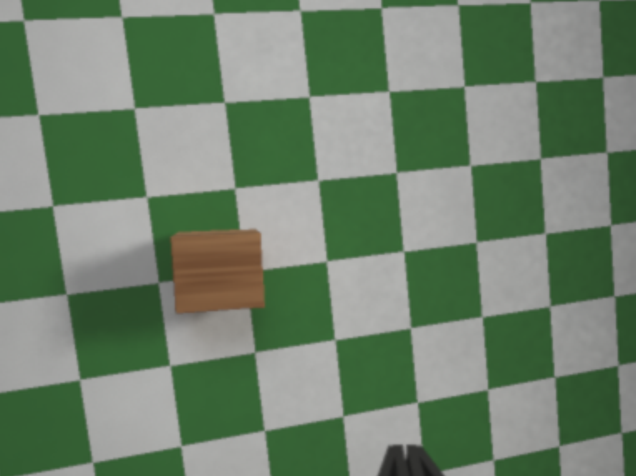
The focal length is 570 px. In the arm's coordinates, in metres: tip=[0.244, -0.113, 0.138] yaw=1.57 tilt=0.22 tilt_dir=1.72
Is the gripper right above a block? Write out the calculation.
Block: at (217, 270)
Where the gripper would land: (294, 305)
Error right in the image ~ -0.037 m
Error up in the image ~ 0.024 m
Image right, in the arm's axes = (cos(yaw), sin(yaw)) = (cos(1.57), sin(1.57)) = (0.001, 1.000)
Image up, in the arm's axes = (-sin(yaw), cos(yaw)) = (-1.000, 0.001)
Move = error right * image right + error up * image up = -0.037 * (0.001, 1.000) + 0.024 * (-1.000, 0.001) = (-0.024, -0.037) m
Goal = tip + move = (0.244, -0.113) + (-0.024, -0.037) = (0.220, -0.150) m
Length of the move = sqrt((-0.024)**2 + (-0.037)**2) = 0.044 m
Lined up (within 0.02 m)? 0.044 >= 0.02, so no
